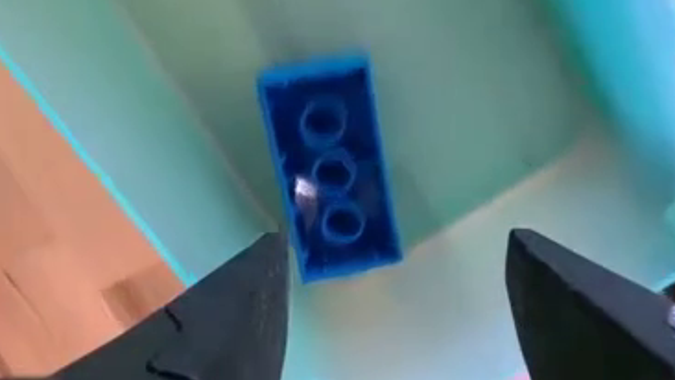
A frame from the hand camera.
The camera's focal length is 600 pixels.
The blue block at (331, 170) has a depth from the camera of 182 millimeters.
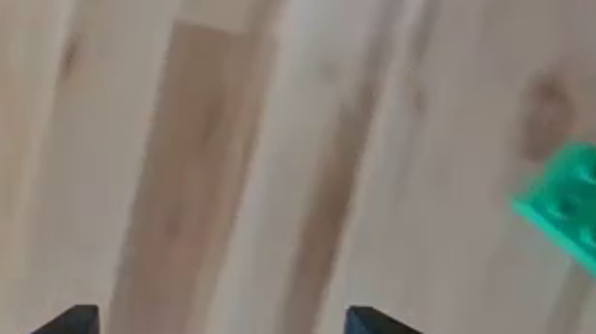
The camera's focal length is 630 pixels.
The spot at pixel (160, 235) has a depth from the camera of 258 millimeters.
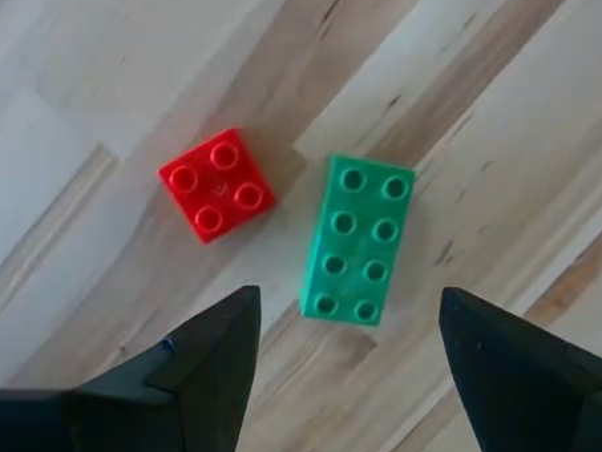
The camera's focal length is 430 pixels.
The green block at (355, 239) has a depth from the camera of 159 millimeters.
